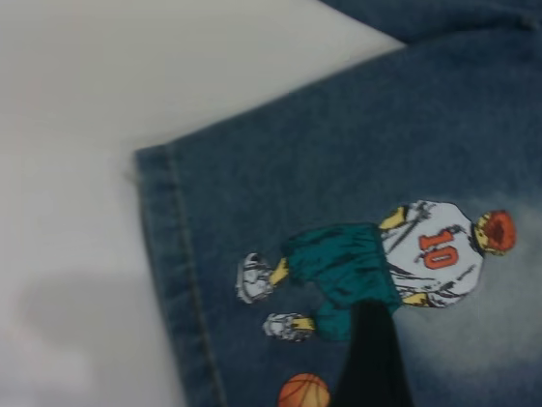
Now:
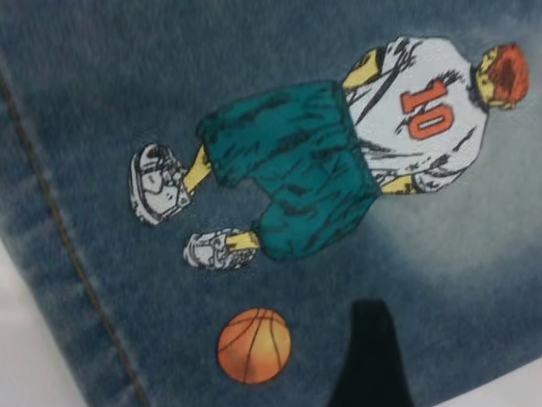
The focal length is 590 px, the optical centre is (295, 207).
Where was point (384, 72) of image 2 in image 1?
[407, 221]
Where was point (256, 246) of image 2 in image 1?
[312, 328]
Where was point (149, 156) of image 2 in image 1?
[251, 259]
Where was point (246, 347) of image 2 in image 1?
[298, 402]
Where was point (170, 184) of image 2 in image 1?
[261, 278]
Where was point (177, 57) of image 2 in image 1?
[276, 202]
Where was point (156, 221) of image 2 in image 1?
[250, 302]
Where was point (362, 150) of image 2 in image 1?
[390, 271]
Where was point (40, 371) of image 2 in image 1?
[163, 393]
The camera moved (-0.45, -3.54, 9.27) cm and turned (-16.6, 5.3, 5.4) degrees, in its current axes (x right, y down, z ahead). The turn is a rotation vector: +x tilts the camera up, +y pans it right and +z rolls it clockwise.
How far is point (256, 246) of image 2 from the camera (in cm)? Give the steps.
In image 1: (312, 328)
Lens distortion: small
With the camera's turn undone = (312, 328) rotated by (16.6, -5.3, -5.4) degrees = (260, 156)
Shift in y = 156 − 246 = -90 px
Pixels from centre = 156 − 207 = -51 px
Depth = (focal length × move down − pixels from centre × move ahead) / shift = (590 × (-3.54) − (-51) × 9.27) / (-90) = (-2088.6 − (-472.77)) / (-90) = -1615.83 / (-90) = 18.0 cm
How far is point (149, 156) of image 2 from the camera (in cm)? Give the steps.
In image 1: (251, 259)
Lens distortion: small
With the camera's turn undone = (251, 259) rotated by (16.6, -5.3, -5.4) degrees = (191, 93)
Shift in y = 93 − 156 = -63 px
Pixels from centre = 93 − 207 = -114 px
Depth = (focal length × move down − pixels from centre × move ahead) / shift = (590 × (-3.54) − (-114) × 9.27) / (-63) = (-2088.6 − (-1056.78)) / (-63) = -1031.82 / (-63) = 16.4 cm
